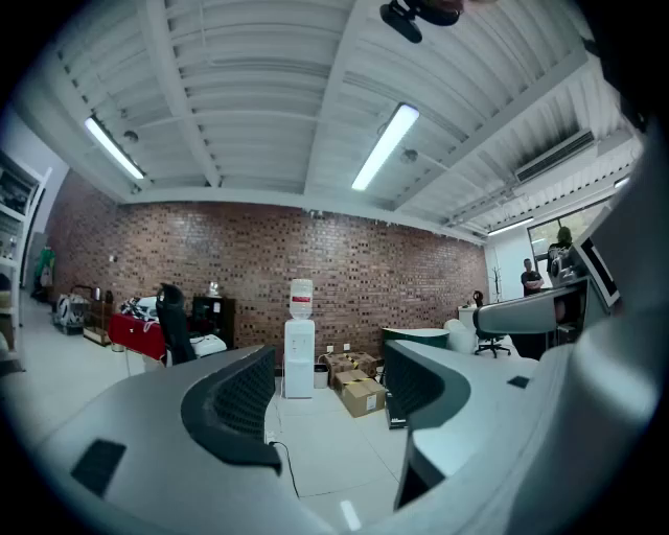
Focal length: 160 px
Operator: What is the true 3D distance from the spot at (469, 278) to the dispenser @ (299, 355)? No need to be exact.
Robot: About 14 ft
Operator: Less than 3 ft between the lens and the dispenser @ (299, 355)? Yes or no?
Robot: No
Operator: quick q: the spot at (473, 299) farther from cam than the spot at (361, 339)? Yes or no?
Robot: Yes
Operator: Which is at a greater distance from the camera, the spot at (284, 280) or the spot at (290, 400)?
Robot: The spot at (284, 280)
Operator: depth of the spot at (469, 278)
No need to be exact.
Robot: About 11 ft
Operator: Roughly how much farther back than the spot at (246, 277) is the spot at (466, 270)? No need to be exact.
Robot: About 4 ft
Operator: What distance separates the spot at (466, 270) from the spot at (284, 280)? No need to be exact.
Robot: About 14 ft
